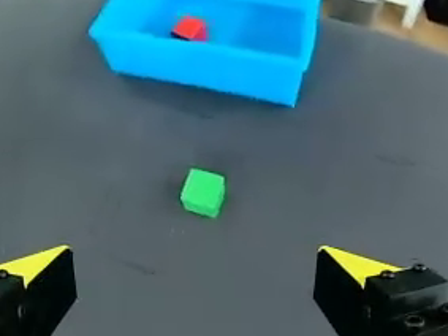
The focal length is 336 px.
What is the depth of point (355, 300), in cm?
7.9
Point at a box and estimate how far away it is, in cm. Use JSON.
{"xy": [196, 68], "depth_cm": 32.8}
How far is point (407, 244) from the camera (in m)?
0.251
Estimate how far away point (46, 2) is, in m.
0.482
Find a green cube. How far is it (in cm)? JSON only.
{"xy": [202, 192], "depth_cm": 27.0}
